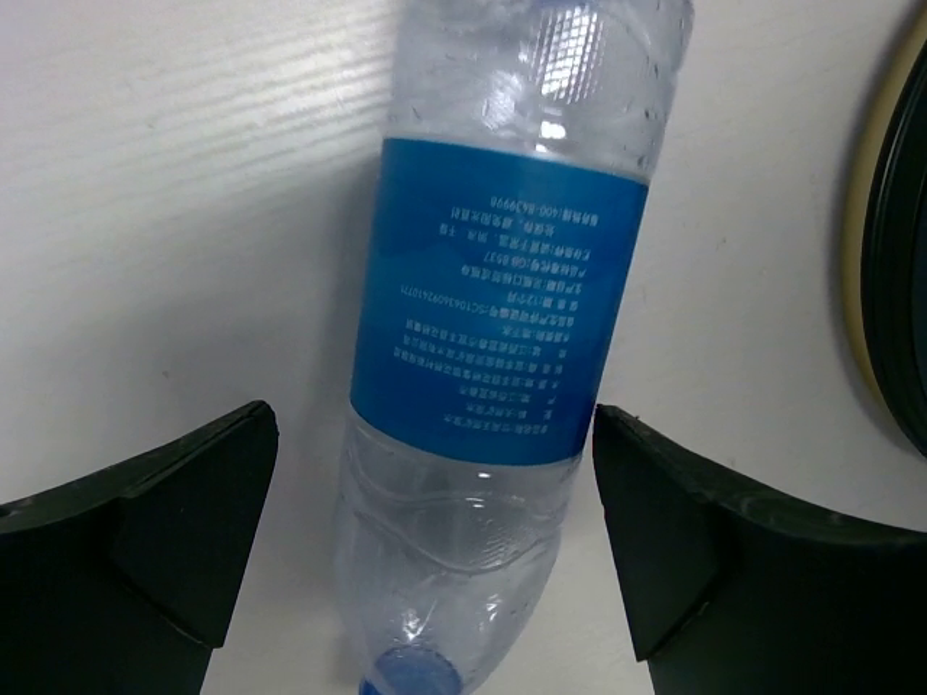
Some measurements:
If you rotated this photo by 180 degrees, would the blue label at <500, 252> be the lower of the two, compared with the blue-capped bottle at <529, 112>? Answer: no
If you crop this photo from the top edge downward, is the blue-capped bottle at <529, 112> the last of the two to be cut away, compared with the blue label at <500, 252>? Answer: no
